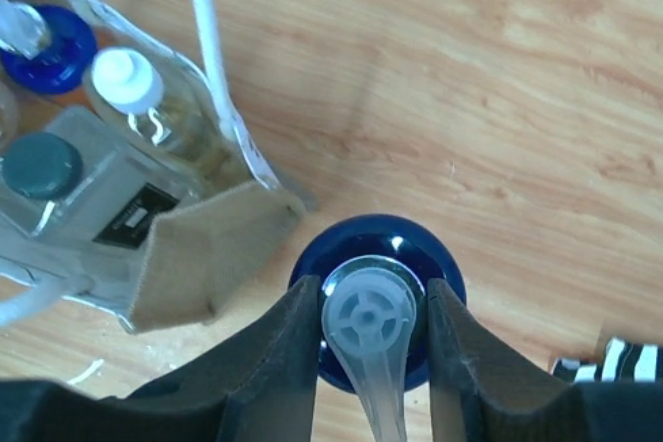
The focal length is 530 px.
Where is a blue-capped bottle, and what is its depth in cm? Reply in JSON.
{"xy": [46, 45], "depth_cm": 30.3}
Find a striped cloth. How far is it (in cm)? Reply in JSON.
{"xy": [628, 361], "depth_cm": 44.3}
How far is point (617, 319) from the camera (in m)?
0.464
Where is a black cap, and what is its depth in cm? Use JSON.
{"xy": [41, 163], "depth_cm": 27.0}
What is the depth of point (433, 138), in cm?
46.7
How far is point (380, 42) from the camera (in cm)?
47.1
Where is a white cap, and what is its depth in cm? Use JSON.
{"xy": [125, 79], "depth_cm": 26.7}
